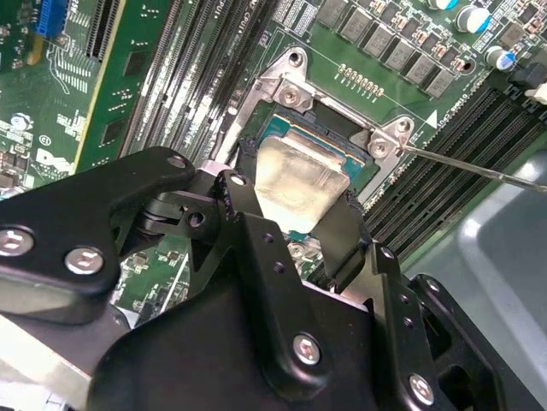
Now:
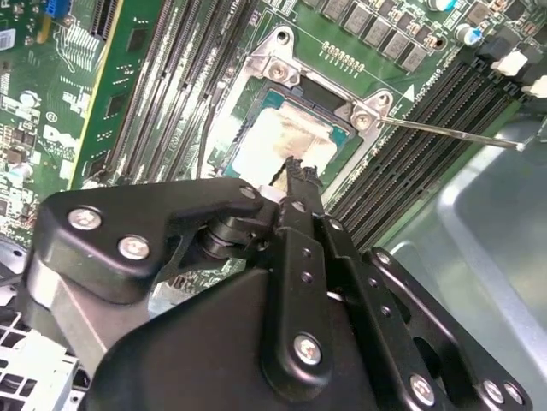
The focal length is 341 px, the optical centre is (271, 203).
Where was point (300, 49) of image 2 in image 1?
[314, 72]
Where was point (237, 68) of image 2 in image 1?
[244, 91]
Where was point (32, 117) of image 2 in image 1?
[25, 140]
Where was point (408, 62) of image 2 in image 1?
[433, 87]
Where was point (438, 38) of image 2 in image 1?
[465, 61]
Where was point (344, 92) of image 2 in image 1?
[361, 118]
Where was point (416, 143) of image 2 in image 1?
[438, 172]
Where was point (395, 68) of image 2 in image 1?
[417, 92]
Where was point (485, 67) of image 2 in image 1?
[520, 94]
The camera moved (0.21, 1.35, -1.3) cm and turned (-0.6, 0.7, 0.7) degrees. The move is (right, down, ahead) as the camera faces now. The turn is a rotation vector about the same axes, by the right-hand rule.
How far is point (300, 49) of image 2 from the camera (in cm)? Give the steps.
Match in image 1: (314, 72)
Lens distortion: small
Corrected for the turn = (314, 72) rotated by (0.6, -0.7, -0.7) degrees = (308, 68)
Disparity in y = 68 - 49 = 19 px
Pixels from centre = 68 - 203 = -135 px
Depth = (focal length × move down - pixels from centre × move ahead) / disparity = (341 × 1.35 - (-135) × (-1.3)) / 19 = (460.35 - 175.5) / 19 = 284.85 / 19 = 15.0 cm
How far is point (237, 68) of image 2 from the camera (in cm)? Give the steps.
Match in image 1: (244, 91)
Lens distortion: small
Corrected for the turn = (244, 91) rotated by (0.6, -0.7, -0.7) degrees = (238, 87)
Disparity in y = 87 - 68 = 19 px
Pixels from centre = 87 - 203 = -116 px
Depth = (focal length × move down - pixels from centre × move ahead) / disparity = (341 × 1.35 - (-116) × (-1.3)) / 19 = (460.35 - 150.8) / 19 = 309.55 / 19 = 16.3 cm
